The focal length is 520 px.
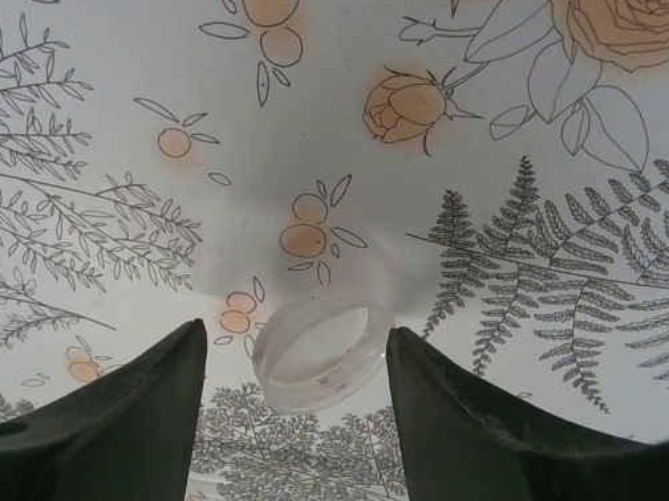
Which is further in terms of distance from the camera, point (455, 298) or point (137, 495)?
point (455, 298)

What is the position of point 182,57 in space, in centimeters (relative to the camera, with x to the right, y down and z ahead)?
(-3.6, -4.5, 12.2)

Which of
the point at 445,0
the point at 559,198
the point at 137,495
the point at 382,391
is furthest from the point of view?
the point at 382,391

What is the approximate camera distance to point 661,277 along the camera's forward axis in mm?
148

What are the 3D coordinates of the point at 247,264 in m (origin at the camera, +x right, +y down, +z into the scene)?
(-0.025, 0.004, 0.151)

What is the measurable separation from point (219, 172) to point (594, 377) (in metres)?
0.131

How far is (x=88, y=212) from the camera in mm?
143

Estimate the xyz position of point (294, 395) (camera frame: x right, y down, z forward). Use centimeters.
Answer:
(-1.4, 5.0, 17.7)

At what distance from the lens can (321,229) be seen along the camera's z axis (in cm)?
14.4

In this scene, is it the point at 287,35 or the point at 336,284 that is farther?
the point at 336,284

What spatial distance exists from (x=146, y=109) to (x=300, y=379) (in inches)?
3.83

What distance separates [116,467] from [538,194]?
0.115 meters

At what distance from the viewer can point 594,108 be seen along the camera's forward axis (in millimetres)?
126

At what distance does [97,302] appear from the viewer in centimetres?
16.0

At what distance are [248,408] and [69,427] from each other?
0.378 feet

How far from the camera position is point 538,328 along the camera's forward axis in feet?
0.521

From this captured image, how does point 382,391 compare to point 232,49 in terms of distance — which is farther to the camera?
point 382,391

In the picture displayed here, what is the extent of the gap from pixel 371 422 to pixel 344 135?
0.103 meters

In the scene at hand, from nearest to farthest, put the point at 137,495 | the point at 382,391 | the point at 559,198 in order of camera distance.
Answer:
the point at 137,495 < the point at 559,198 < the point at 382,391

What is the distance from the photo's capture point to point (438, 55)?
0.120 metres

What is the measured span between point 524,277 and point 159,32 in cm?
11.4

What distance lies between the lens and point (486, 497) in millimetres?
69

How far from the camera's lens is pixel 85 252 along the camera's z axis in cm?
15.0
